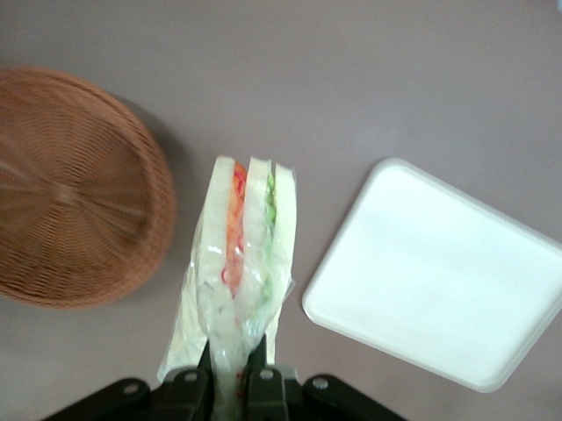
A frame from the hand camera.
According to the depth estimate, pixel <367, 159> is forty-seven centimetres from the camera.
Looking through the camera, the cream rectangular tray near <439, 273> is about fifty-one centimetres away.
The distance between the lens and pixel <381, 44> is forty-four centimetres.
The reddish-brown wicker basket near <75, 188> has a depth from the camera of forty-five centimetres.
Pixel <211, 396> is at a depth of twelve centimetres.
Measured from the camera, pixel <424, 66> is forty-five centimetres away.
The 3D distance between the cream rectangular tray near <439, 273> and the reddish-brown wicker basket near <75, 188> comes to fifty-three centimetres.
